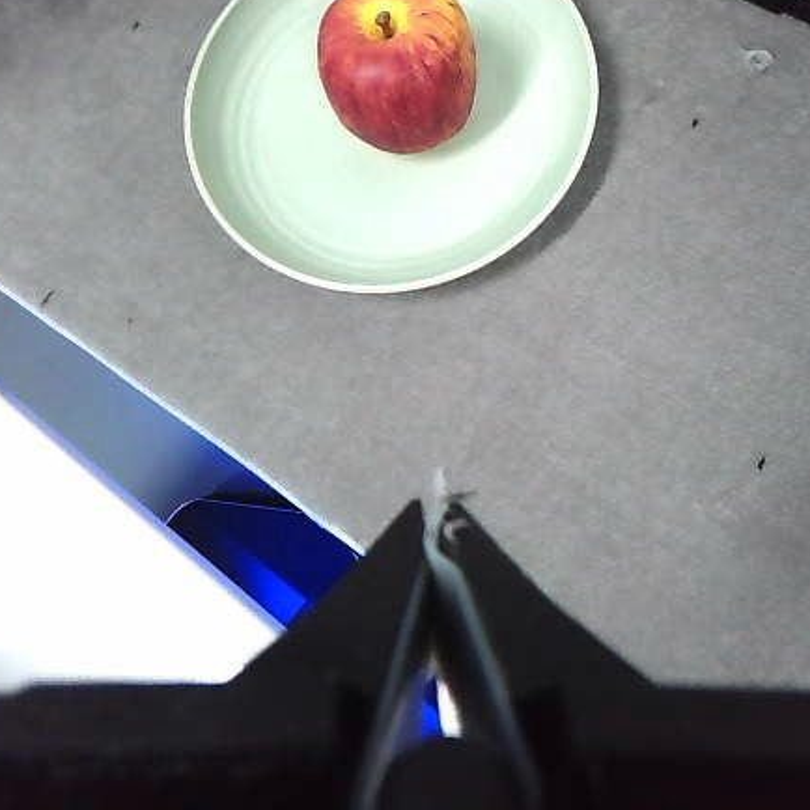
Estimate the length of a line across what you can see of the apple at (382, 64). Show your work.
Real size ~ 6.9 cm
Opposite edges: (318, 64), (474, 64)
Size in the image = 474 - 318 = 156 px
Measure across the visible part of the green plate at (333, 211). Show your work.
Real size ~ 20.0 cm
Opposite edges: (189, 154), (594, 58)
Size in the image = sqrt((594 - 189)**2 + (154 - 58)**2) = 416 px
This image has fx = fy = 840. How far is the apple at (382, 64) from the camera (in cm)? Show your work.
Distance = focal length * real size / size in the image = 840 * 6.9 / 156 = 37.2 cm
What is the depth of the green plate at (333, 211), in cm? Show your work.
Distance = focal length * real size / size in the image = 840 * 20.0 / 416 = 40.4 cm
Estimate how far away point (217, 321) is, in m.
0.411
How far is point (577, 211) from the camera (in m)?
0.404
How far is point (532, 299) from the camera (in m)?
0.395
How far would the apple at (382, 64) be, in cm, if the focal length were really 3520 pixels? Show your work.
Distance = focal length * real size / size in the image = 3520 * 6.9 / 156 = 155.7 cm
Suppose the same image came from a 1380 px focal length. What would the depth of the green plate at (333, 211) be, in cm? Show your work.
Distance = focal length * real size / size in the image = 1380 * 20.0 / 416 = 66.3 cm
